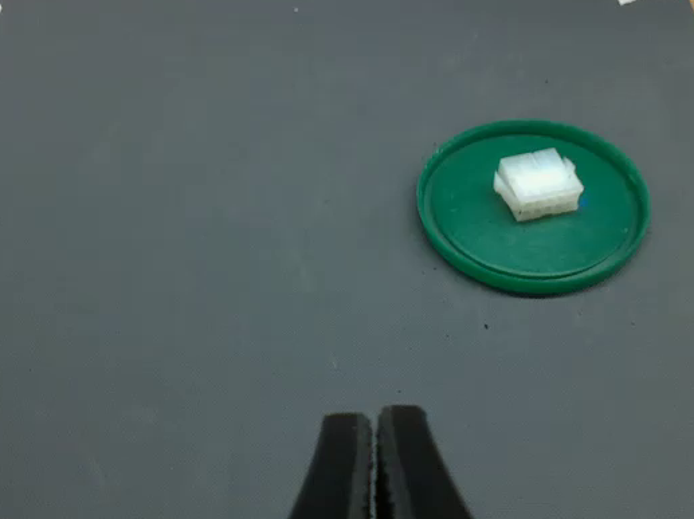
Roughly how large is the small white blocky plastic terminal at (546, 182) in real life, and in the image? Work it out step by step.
Physical size ≈ 3.0 cm
Endpoints: (497, 193), (577, 176)
Size in the image = √((577 − 497)² + (193 − 176)²) = 82 px
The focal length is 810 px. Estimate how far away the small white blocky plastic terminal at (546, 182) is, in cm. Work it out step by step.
Distance from the camera = focal length × physical size / size in the image = 810 × 3.0 / 82 = 29.6 cm
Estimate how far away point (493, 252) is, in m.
0.298
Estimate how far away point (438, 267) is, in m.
0.300
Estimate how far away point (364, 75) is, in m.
0.380
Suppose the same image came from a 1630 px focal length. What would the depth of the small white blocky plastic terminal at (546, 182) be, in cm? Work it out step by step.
Distance from the camera = focal length × physical size / size in the image = 1630 × 3.0 / 82 = 59.6 cm
